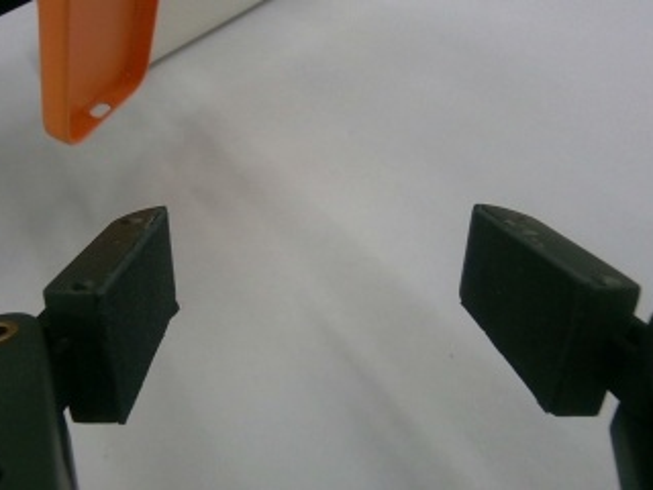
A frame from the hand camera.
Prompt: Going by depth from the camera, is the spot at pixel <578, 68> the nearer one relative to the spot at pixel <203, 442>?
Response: No.

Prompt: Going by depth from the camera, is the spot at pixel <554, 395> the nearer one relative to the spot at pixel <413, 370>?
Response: Yes.

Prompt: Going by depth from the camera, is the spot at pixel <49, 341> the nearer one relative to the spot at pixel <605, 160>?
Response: Yes.

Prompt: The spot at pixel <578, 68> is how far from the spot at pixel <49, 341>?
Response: Best guess: 29.1 cm.

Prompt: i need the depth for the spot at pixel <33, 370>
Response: Maybe 5.8 cm.

